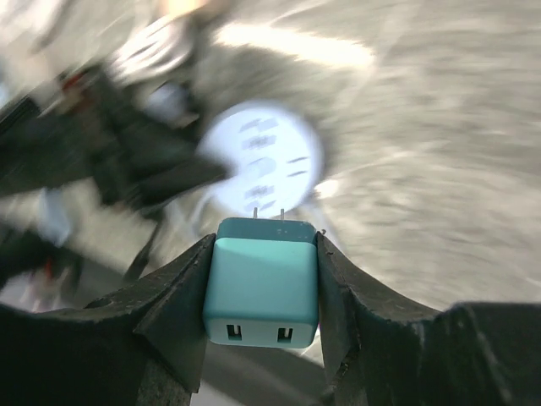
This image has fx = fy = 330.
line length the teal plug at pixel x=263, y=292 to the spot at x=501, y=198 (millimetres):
233
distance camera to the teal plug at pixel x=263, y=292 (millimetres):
116
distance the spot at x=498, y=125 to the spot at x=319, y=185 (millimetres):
150
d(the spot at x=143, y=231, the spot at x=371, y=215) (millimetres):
291
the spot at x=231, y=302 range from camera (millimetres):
114
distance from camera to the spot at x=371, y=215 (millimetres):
304
